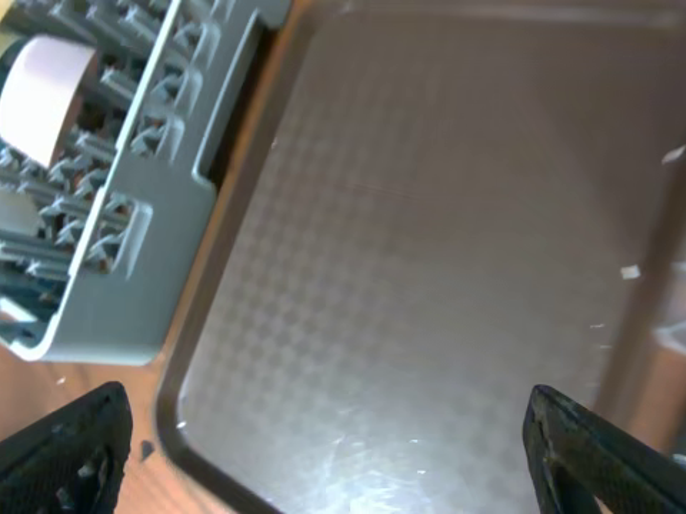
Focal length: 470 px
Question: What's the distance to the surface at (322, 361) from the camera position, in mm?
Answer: Close to 330 millimeters.

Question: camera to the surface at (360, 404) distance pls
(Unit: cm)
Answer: Its depth is about 31.3 centimeters.

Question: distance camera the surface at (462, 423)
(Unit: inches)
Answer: I'd estimate 11.2 inches.

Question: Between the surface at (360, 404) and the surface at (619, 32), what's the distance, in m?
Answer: Around 0.287 meters.

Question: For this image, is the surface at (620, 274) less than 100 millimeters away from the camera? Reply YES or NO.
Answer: NO.

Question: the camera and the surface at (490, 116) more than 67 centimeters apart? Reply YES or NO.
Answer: NO.

